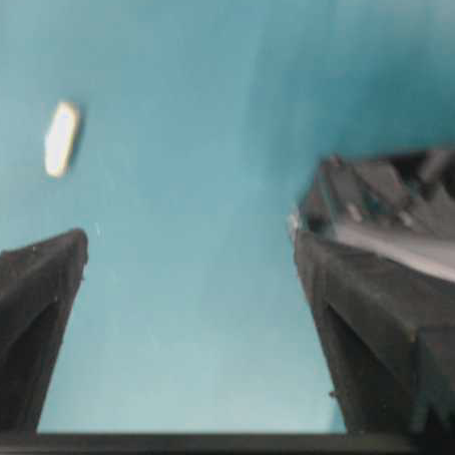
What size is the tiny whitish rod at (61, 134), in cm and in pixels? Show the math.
Actual span ≈ 3.1 cm
Endpoints: (50, 174), (70, 103)
Span in the image = √((70 − 50)² + (174 − 103)²) = 74 px
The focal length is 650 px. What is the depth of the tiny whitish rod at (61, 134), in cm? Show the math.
Distance from the camera = focal length × actual span / span in the image = 650 × 3.1 / 74 = 27.2 cm
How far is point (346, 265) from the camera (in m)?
0.120
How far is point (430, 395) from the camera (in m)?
0.085
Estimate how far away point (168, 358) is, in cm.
30.1
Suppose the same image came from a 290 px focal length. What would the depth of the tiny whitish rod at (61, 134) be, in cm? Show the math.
Distance from the camera = focal length × actual span / span in the image = 290 × 3.1 / 74 = 12.1 cm
